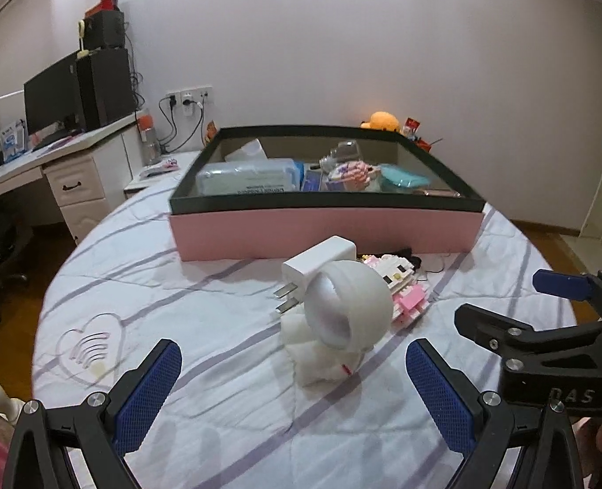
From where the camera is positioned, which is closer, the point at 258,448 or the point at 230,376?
the point at 258,448

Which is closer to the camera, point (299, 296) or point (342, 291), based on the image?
point (342, 291)

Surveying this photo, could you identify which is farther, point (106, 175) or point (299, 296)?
point (106, 175)

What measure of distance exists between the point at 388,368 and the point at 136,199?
1.133 ft

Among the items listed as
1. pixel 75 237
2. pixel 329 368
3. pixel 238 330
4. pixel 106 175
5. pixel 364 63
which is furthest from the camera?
pixel 364 63

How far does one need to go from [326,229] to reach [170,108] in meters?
1.345

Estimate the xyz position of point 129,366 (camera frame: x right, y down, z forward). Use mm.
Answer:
(-107, 75, 133)

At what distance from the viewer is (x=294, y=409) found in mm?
124

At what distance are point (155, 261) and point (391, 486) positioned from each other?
23.8 cm

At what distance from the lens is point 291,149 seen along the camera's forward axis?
0.395m

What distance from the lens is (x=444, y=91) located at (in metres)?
1.166

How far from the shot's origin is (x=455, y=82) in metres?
1.125

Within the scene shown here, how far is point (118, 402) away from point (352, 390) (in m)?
0.119

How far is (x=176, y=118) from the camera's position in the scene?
3.878ft

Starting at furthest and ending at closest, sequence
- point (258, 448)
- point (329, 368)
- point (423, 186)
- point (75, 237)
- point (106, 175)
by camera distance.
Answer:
point (75, 237), point (106, 175), point (423, 186), point (329, 368), point (258, 448)

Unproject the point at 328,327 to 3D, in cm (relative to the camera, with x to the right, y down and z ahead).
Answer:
(1.3, 3.8, 11.9)

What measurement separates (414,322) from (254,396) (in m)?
0.117

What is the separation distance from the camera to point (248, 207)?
0.198m

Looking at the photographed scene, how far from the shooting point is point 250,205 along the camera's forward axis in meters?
0.198

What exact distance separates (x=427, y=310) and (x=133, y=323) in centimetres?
21.3

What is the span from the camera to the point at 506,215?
1652mm

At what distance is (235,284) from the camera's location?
198 millimetres

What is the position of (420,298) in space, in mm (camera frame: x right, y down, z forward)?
(81, 36, 169)
